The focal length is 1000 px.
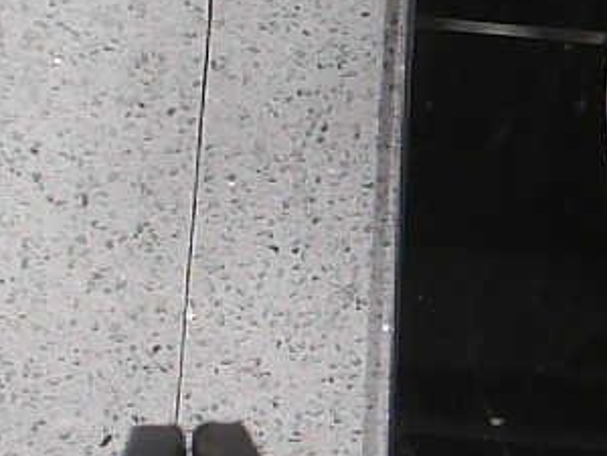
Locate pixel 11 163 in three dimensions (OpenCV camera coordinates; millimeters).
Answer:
(-83, -18, 278)

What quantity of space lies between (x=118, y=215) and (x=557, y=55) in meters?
0.140

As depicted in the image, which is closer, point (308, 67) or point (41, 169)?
point (41, 169)

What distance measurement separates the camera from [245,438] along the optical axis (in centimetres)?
11.0

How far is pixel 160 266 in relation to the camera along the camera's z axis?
0.278 metres

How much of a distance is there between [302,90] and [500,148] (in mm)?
60

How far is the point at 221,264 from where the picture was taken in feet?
0.921

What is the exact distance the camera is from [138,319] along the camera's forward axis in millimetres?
273

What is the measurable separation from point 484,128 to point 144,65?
0.101m

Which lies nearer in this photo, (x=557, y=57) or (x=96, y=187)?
(x=96, y=187)

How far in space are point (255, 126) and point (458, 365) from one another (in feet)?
0.290

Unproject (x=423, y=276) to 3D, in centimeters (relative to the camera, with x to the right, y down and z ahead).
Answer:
(3.4, 1.4, 28.9)

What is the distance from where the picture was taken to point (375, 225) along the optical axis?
0.290 meters

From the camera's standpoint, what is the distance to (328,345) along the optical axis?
0.280 m

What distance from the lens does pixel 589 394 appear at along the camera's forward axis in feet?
0.950

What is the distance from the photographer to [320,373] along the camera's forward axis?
0.278m

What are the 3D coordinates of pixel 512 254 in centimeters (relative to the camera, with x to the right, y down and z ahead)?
(5.9, 0.8, 29.5)

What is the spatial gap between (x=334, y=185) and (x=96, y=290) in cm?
7.5

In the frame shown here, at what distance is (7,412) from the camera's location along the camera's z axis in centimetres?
26.2

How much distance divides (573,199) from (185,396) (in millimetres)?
126

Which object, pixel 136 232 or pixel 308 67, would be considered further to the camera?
pixel 308 67
